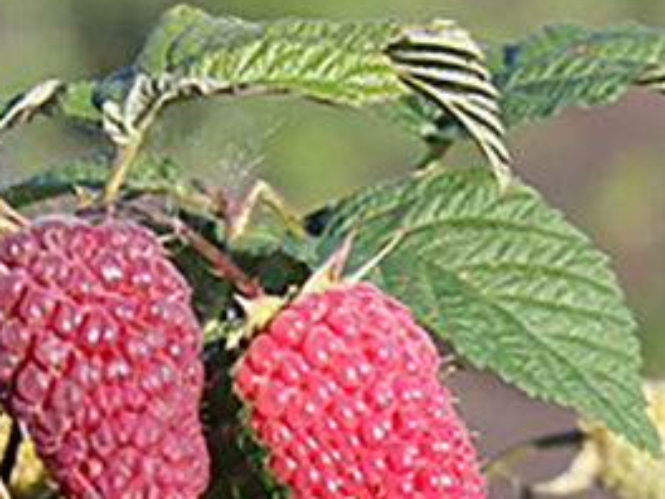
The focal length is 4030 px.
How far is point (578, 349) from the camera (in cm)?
44.9
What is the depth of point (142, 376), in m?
0.406
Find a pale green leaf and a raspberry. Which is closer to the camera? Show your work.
Pale green leaf: pixel (505, 288), depth ≈ 45.1 cm
Raspberry: pixel (99, 374), depth ≈ 40.3 cm
Compare the depths: 40.3 < 45.1
Closer: raspberry
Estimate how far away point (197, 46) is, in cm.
43.8
